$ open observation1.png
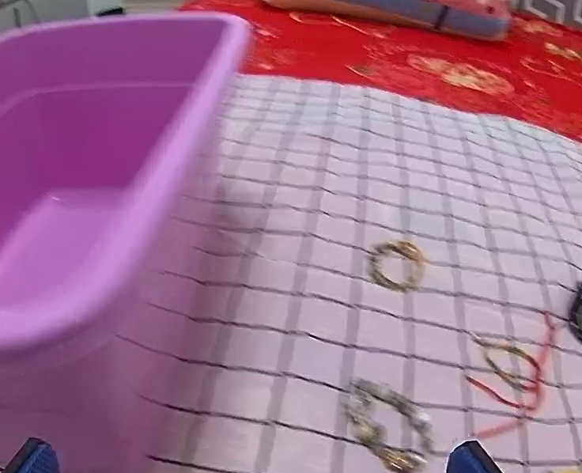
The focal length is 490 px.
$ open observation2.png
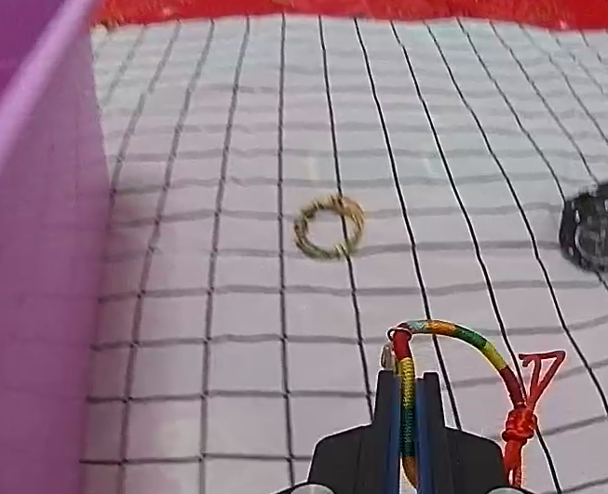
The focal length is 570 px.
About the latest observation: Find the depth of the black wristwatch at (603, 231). 37.4 cm
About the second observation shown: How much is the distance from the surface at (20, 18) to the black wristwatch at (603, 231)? 45.4 cm
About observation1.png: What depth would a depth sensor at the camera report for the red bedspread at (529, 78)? 96.8 cm
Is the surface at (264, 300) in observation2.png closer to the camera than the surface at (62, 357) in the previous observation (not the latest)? Nope
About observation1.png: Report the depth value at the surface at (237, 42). 32.4 cm
